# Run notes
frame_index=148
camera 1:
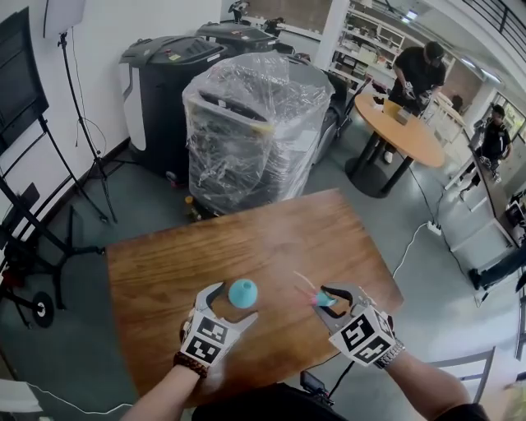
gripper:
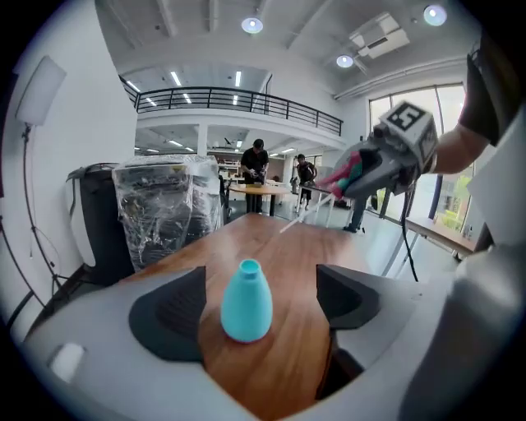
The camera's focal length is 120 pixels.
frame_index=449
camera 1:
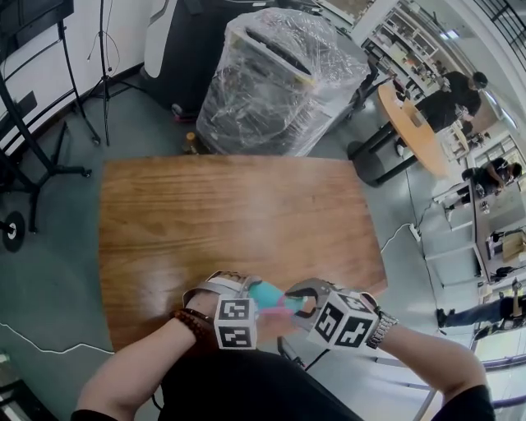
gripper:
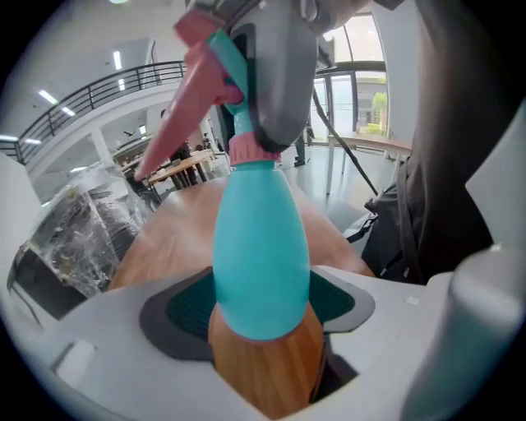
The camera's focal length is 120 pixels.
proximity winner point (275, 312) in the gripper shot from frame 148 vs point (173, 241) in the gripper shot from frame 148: point (275, 312) in the gripper shot from frame 148
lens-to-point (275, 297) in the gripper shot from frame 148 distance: 9.1 in
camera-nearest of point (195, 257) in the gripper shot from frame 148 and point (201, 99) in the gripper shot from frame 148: point (195, 257) in the gripper shot from frame 148
